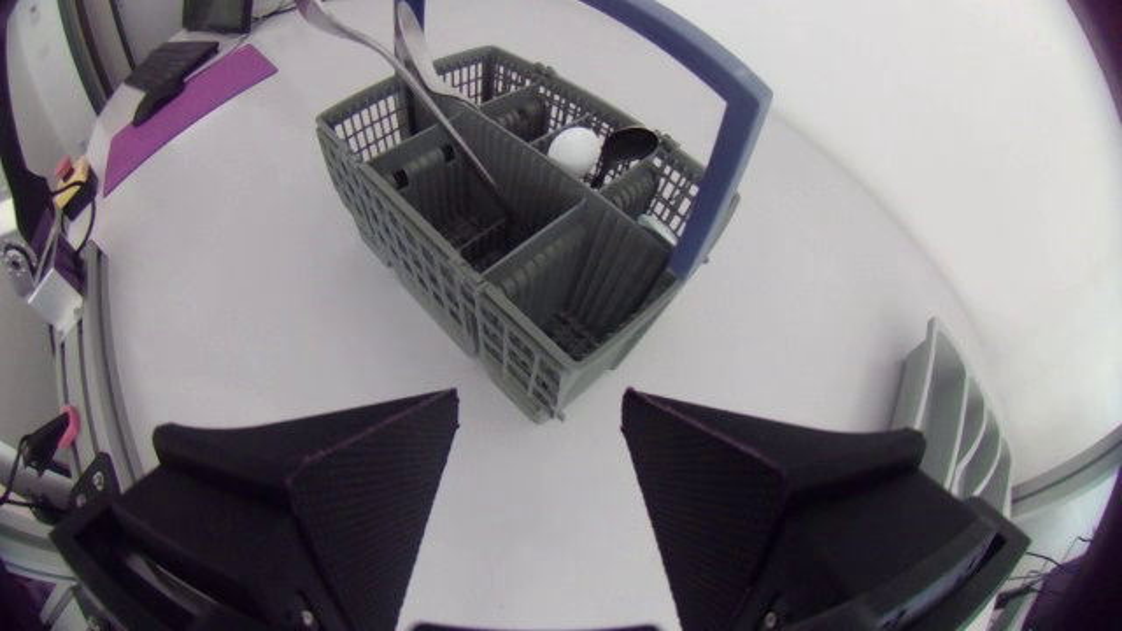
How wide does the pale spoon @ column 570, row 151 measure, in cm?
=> Approximately 2.3 cm.
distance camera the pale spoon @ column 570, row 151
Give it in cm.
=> 19.2 cm or so.
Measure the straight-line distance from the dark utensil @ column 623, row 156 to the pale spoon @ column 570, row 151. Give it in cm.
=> About 5.2 cm, straight-line.
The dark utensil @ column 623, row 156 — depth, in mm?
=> The camera is 229 mm from the dark utensil @ column 623, row 156.
